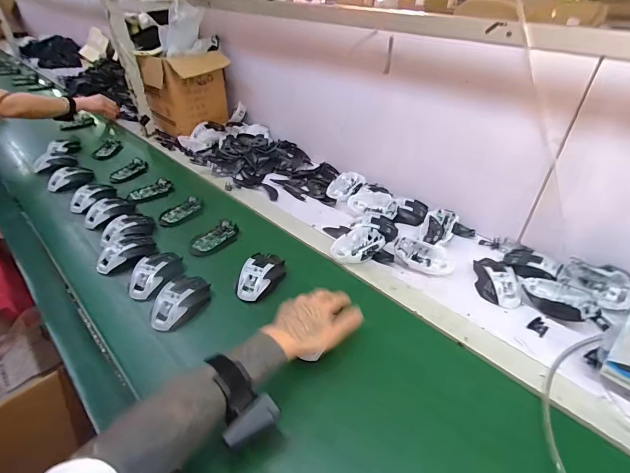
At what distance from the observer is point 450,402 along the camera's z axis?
2.121 feet

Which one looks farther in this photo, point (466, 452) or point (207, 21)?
point (207, 21)

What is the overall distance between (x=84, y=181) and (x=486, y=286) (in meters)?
1.073

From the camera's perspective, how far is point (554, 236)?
0.664 meters

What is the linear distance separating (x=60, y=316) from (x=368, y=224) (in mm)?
597

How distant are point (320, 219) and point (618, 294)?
0.584 metres

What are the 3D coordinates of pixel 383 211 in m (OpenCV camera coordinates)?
(0.162, -0.060, 0.837)

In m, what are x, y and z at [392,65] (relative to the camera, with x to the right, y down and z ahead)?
(0.168, -0.370, 0.766)

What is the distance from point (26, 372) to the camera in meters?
1.339

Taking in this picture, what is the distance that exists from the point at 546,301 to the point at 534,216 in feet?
0.572

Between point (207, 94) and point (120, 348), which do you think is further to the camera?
point (207, 94)

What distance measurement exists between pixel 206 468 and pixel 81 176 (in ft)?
2.955

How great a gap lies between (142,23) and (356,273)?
1.110 m

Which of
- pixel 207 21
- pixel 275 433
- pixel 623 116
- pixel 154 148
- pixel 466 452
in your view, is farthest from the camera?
pixel 154 148

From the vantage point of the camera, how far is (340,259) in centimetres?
71.0

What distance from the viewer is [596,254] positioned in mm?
629

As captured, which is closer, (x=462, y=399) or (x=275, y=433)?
(x=275, y=433)

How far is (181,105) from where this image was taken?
3.754 ft

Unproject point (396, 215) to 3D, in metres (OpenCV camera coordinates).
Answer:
(0.189, -0.048, 0.821)

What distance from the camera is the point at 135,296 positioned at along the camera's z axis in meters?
0.658

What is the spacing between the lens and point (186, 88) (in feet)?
3.645

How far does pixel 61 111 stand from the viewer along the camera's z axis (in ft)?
4.185

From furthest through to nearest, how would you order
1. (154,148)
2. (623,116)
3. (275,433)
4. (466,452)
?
(154,148) → (466,452) → (623,116) → (275,433)
